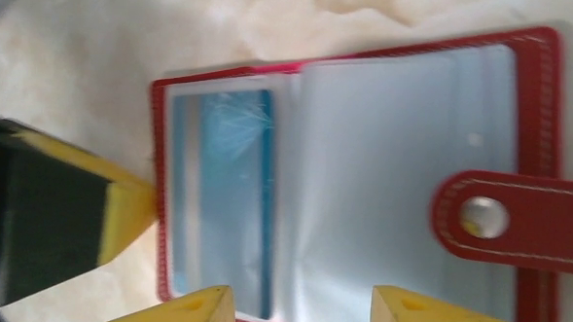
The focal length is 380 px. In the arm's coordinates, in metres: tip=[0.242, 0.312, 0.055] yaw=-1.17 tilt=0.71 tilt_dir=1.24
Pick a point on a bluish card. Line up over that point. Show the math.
Bluish card: at (232, 195)
Spot straight below the gripper: (357, 271)
Error right in the image ≈ -0.054 m
Error up in the image ≈ 0.022 m
Image right, in the arm's axes = (cos(yaw), sin(yaw)) = (cos(-1.17), sin(-1.17)) = (0.390, -0.921)
Image up, in the arm's axes = (-sin(yaw), cos(yaw)) = (0.921, 0.390)
Move = error right × image right + error up × image up = -0.054 × (0.390, -0.921) + 0.022 × (0.921, 0.390) = (-0.001, 0.058) m
New position = tip + move = (0.242, 0.312) + (-0.001, 0.058) = (0.241, 0.370) m
Length of the move = √((-0.001)² + 0.058²) = 0.058 m
Lined up before the move (within 0.02 m)? 0.058 ≥ 0.02, so no
